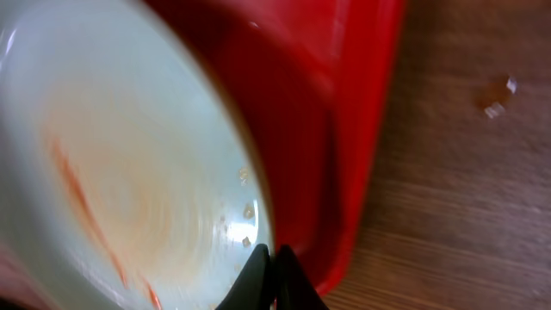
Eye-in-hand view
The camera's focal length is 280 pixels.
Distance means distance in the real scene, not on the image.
the point at column 203, row 251 to the point at column 302, row 191 dist	2 in
the point at column 209, row 190 depth estimate	5 in
nearer item, the point at column 203, row 251 vs the point at column 390, row 75	the point at column 390, row 75
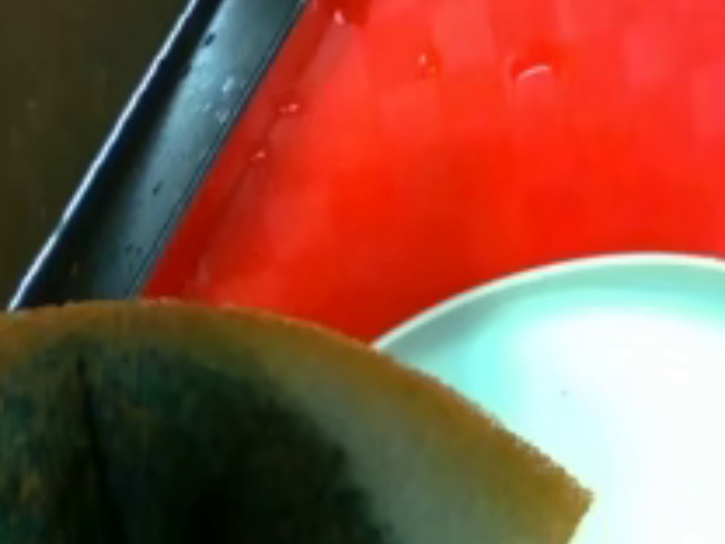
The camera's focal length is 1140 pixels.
the point at column 5, row 482 to the point at column 608, row 350 dist	7 in
the point at column 95, row 123 depth estimate	7 in
nearer item, the point at column 608, row 350 vs the point at column 116, row 538	the point at column 116, row 538
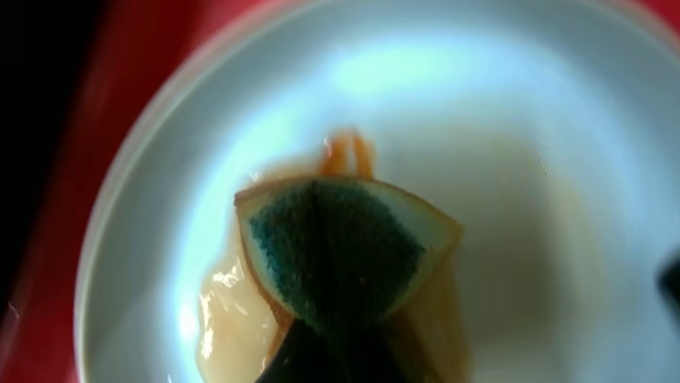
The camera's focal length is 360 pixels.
the point at column 89, row 265 to the point at column 192, row 292 dist	1 in
the point at column 309, row 36 depth estimate	4 in
nearer item, the point at column 89, row 265 vs the point at column 536, row 284	the point at column 89, row 265
